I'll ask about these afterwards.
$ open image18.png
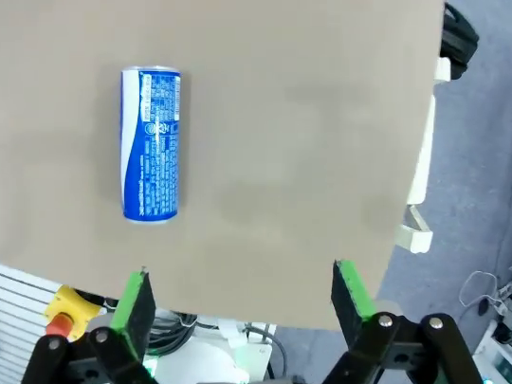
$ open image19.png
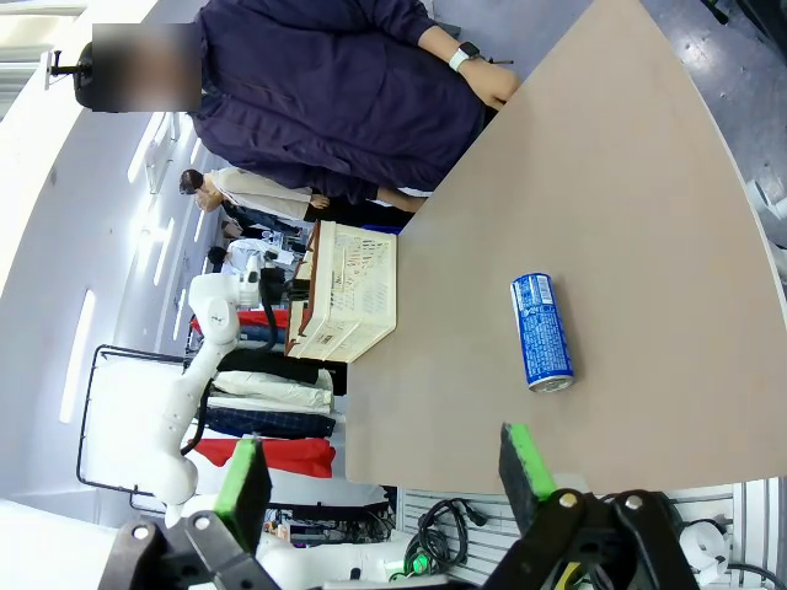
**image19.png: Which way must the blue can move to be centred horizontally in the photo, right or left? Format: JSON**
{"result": "left"}

